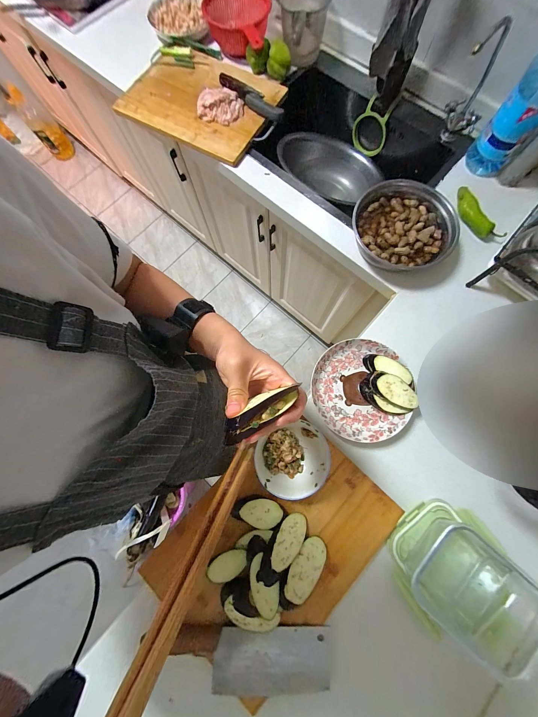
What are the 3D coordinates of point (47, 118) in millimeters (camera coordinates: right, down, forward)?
(-1310, -1427, 1393)

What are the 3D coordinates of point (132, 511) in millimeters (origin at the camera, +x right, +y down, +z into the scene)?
(-486, 543, 868)

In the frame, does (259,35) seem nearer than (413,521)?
No

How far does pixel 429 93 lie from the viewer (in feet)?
1.983

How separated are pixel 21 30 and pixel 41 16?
19.5 centimetres

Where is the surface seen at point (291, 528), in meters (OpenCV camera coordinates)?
(0.040, 0.291, 0.415)

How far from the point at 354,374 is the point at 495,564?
38.6 cm

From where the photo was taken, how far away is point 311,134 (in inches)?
29.18

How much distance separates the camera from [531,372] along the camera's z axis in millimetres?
419

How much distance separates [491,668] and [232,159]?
1097 millimetres

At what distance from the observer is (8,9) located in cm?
75.9

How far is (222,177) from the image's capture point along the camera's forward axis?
715mm

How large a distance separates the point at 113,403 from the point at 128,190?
1843 mm

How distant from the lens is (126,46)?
72.2cm

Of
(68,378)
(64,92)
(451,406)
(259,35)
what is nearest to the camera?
(68,378)

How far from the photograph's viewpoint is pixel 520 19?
0.478m

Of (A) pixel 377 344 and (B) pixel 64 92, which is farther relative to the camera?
(B) pixel 64 92

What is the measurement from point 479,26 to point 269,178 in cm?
52.9

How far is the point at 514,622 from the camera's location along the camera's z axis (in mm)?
392

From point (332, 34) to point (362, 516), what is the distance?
121.3 cm

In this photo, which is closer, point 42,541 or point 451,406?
point 42,541

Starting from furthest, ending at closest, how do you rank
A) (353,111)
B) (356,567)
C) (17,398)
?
(353,111)
(356,567)
(17,398)

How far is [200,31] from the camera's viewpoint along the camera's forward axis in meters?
0.677
